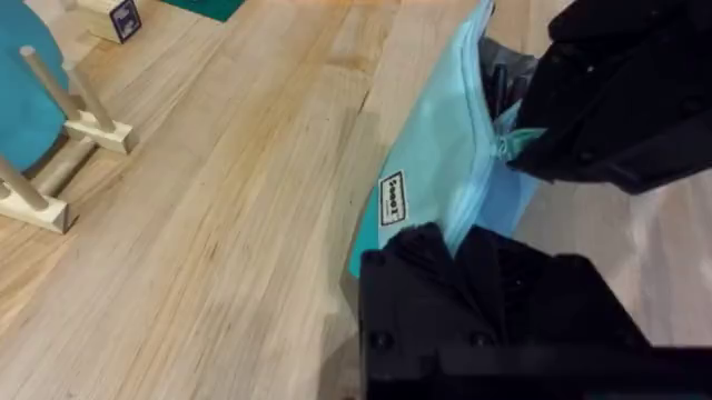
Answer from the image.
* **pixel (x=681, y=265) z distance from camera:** 0.296 m
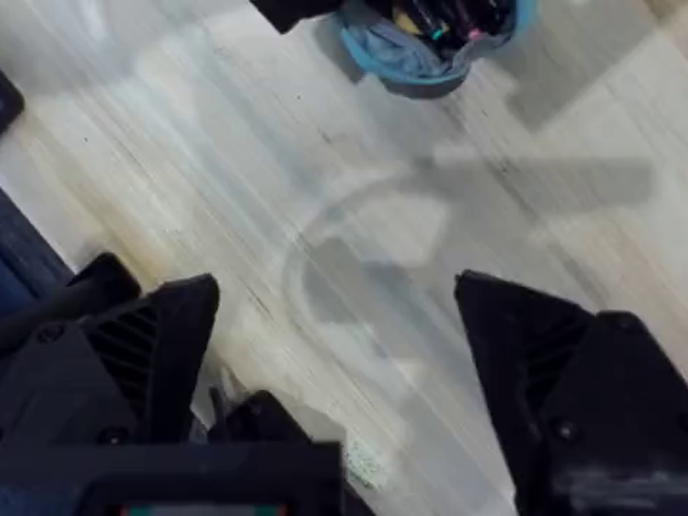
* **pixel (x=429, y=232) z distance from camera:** 0.386 m
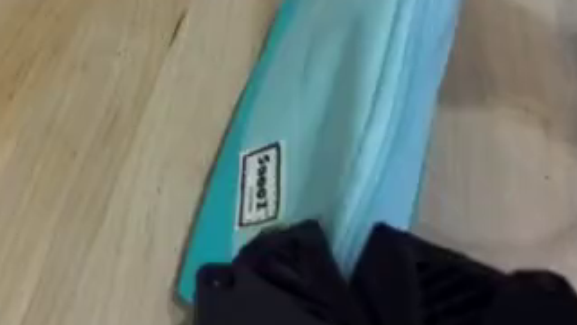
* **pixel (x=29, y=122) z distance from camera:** 0.271 m
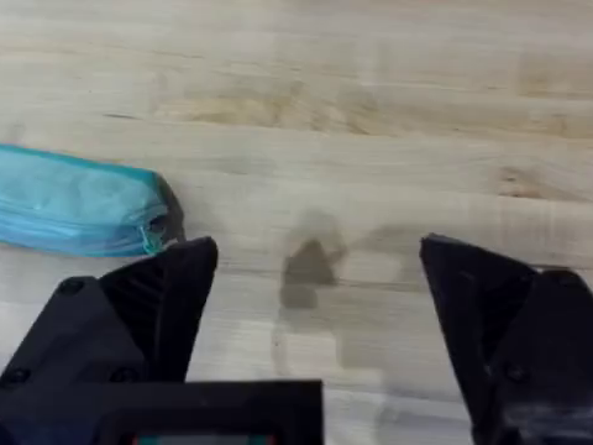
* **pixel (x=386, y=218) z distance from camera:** 0.398 m
